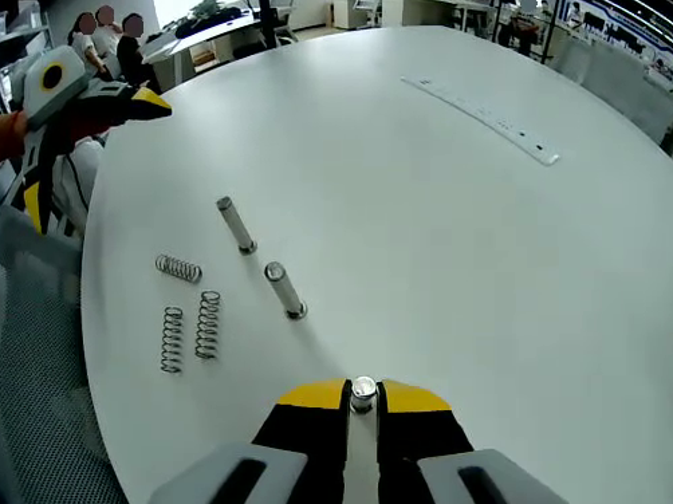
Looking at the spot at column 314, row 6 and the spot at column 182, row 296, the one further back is the spot at column 314, row 6.
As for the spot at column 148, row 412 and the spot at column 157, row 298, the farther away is the spot at column 157, row 298.
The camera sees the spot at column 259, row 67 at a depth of 0.541 m.
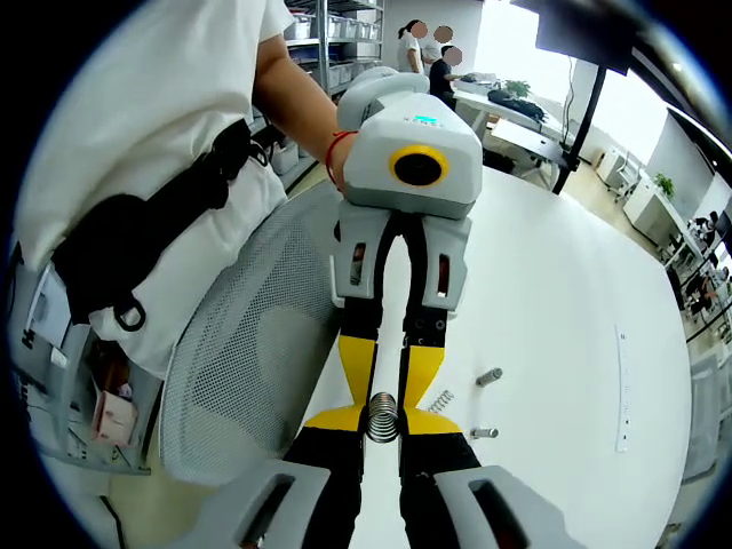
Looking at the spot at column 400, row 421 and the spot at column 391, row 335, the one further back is the spot at column 391, row 335.
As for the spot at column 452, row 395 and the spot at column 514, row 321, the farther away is the spot at column 514, row 321.
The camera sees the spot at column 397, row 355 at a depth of 0.332 m.
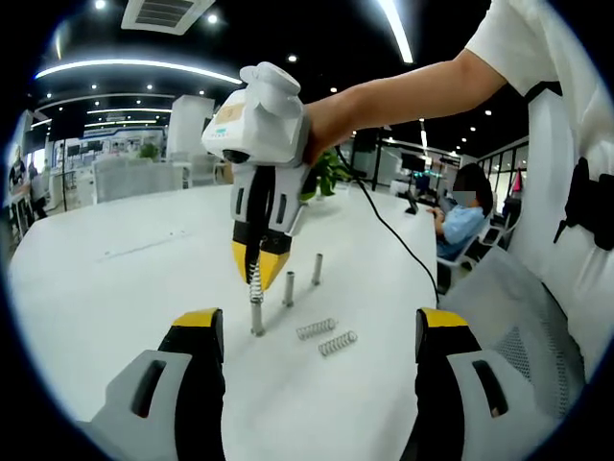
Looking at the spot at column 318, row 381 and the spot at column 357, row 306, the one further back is the spot at column 357, row 306.
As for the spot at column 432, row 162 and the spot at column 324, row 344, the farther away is the spot at column 432, row 162.
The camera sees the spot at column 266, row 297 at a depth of 0.304 m.
